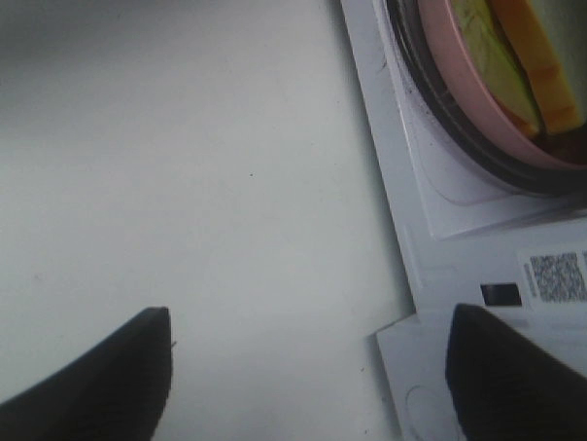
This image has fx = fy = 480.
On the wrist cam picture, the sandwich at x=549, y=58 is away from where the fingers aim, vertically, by 0.06 m up.
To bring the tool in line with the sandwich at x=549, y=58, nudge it right.
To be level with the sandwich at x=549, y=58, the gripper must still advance 0.19 m.
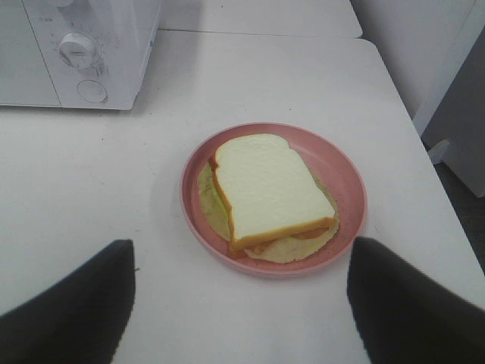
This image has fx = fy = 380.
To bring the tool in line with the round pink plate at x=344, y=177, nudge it right.
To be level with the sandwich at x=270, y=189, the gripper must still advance 0.25 m.
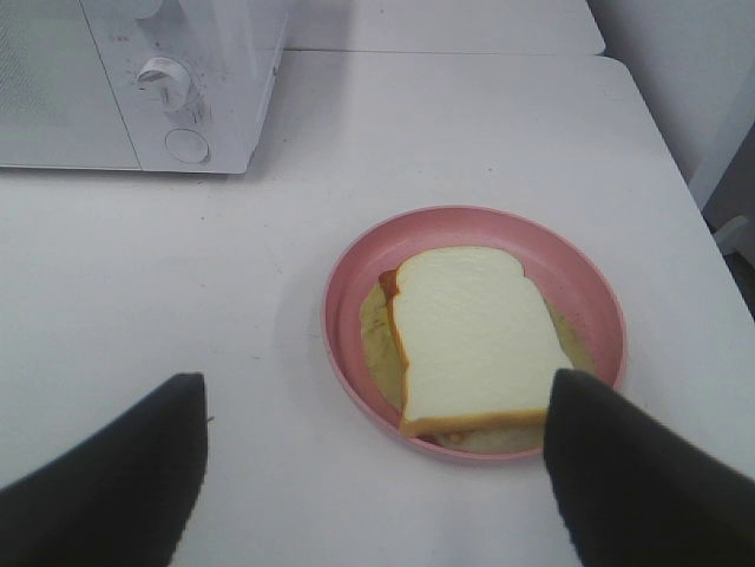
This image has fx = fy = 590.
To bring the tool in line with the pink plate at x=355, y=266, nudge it left.
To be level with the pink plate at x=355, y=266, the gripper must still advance 0.31 m.
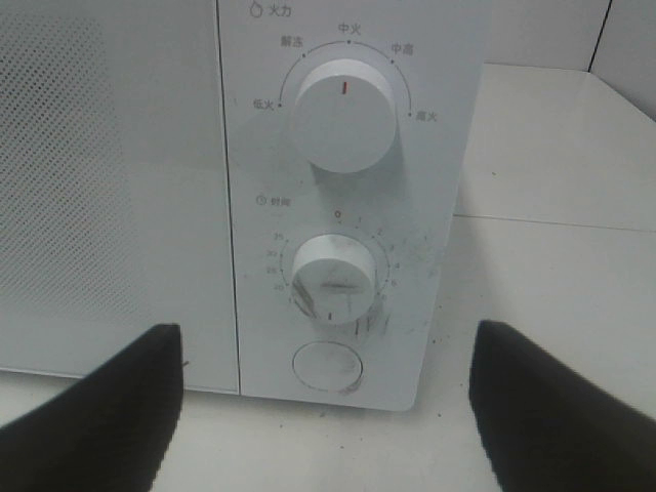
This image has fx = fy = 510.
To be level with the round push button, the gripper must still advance 0.12 m.
